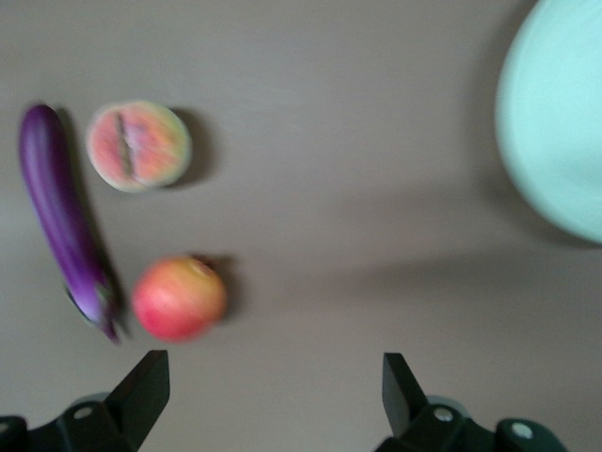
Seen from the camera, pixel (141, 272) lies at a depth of 15in.
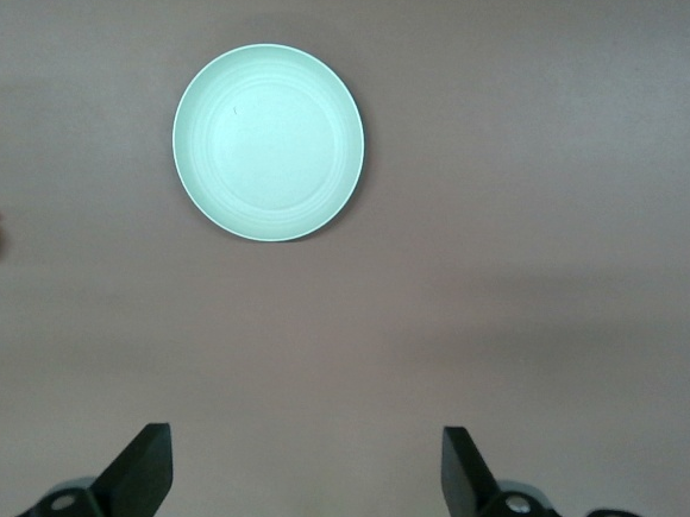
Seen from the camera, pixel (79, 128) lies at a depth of 22in.
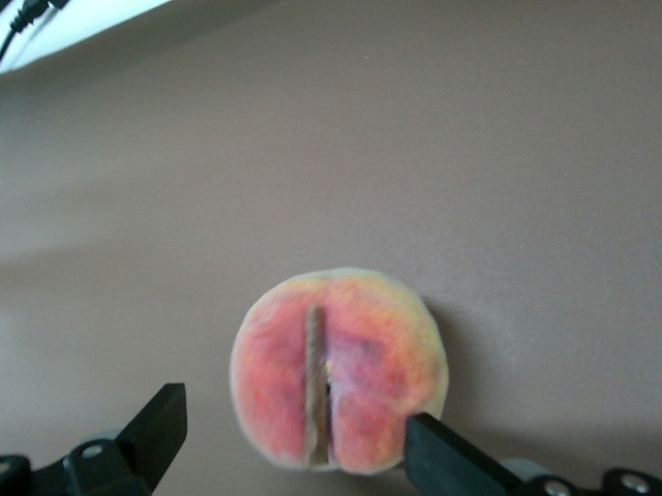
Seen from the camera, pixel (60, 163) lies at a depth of 15in.
